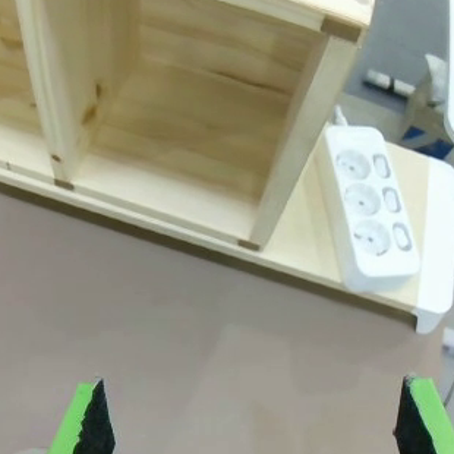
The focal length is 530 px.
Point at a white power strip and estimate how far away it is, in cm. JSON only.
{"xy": [375, 242], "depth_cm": 49.7}
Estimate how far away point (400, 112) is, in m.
1.960
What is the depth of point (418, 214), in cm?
57.6
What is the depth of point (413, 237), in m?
0.510
